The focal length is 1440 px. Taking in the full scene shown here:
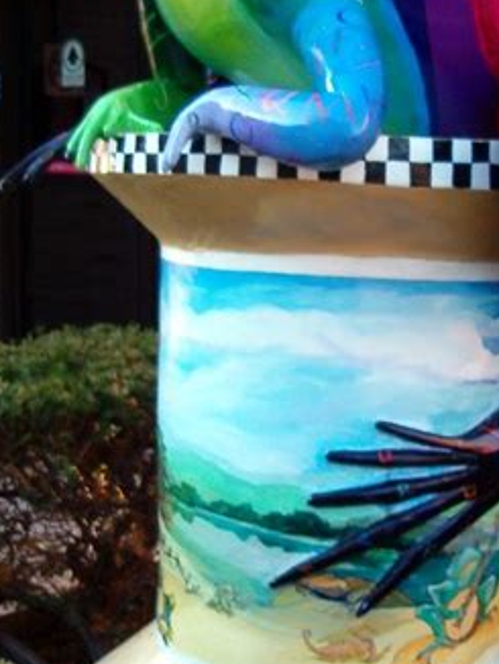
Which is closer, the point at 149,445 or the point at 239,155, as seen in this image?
the point at 239,155

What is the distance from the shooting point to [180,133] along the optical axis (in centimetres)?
203

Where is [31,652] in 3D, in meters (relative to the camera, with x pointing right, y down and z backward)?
(-0.60, 0.89, -4.04)

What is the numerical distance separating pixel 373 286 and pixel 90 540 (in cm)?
205

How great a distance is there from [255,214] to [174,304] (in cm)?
28

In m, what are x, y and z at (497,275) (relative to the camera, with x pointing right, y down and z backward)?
(0.38, -0.09, -2.19)

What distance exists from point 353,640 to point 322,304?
52 cm

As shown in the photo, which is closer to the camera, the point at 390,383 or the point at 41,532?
the point at 390,383

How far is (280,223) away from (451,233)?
25 centimetres

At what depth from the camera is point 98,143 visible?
2.33 metres

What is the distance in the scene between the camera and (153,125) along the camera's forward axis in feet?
7.53

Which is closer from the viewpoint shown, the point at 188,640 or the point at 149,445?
the point at 188,640

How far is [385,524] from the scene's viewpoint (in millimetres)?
2127

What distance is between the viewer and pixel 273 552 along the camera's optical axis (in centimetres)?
218

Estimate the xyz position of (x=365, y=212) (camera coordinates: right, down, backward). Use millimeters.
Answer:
(167, -171, -2058)

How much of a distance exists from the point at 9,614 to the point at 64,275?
4080mm

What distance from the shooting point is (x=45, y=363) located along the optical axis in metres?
4.11

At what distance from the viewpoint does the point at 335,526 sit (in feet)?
7.04

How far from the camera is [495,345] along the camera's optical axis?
7.19 feet

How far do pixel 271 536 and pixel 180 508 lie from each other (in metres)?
0.20

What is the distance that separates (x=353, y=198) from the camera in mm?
2040
